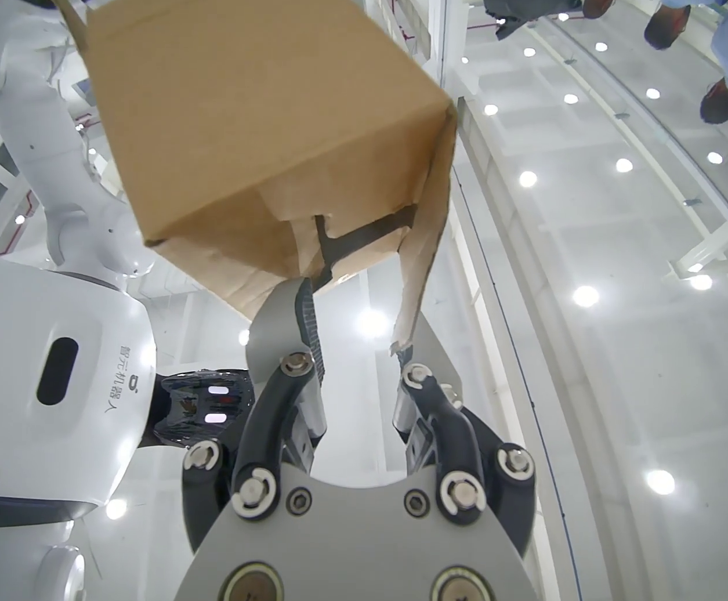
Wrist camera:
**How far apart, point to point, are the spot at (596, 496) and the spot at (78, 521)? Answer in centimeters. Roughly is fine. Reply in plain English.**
The actual distance between the spot at (596, 496) and the spot at (78, 521) is close to 482cm.

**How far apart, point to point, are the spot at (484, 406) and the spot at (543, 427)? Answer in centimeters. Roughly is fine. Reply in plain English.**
The actual distance between the spot at (484, 406) and the spot at (543, 427) is close to 84cm.

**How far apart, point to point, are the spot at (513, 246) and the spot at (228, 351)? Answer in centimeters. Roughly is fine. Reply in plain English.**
The actual distance between the spot at (513, 246) and the spot at (228, 351) is close to 550cm.

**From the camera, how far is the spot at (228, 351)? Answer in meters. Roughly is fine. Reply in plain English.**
The spot at (228, 351) sits 5.34m from the camera.

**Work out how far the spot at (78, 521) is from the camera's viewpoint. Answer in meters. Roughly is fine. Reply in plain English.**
The spot at (78, 521) appears at a camera distance of 0.31m.

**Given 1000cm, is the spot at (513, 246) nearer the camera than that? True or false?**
True.

